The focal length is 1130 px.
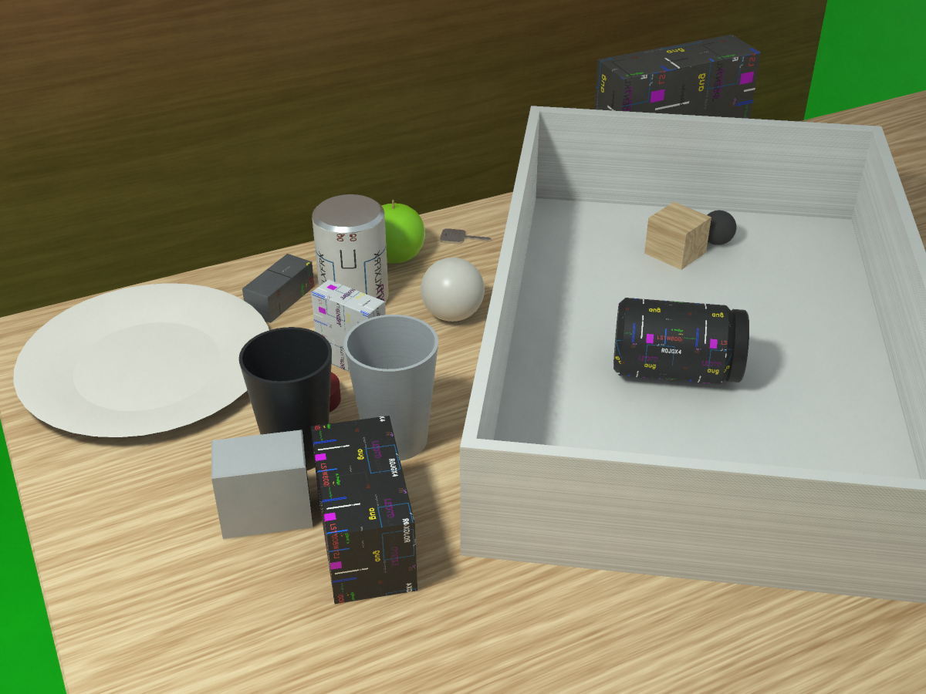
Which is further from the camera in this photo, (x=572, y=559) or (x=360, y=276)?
(x=360, y=276)

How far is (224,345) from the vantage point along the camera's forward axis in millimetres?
1142

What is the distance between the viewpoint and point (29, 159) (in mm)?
1422

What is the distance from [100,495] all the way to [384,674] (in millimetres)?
318

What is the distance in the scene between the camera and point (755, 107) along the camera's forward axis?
192.9 centimetres

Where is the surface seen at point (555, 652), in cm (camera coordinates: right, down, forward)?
(7.0, 23.0, 84.7)

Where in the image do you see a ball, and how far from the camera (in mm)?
[721, 227], 1272 mm

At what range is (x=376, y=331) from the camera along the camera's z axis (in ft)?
3.29

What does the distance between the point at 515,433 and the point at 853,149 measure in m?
0.56

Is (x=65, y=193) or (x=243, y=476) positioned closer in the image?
(x=243, y=476)

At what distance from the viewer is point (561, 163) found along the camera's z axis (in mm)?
1353

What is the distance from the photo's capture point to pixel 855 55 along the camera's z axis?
146.93 inches

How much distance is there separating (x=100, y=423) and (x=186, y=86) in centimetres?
59.0

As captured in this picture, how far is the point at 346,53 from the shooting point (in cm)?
153.5

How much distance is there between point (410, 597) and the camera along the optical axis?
35.02 inches

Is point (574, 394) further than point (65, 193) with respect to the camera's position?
No

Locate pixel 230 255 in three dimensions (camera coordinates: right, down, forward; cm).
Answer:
(-33.7, -13.2, 163.0)

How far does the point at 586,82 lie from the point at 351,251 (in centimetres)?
74.3
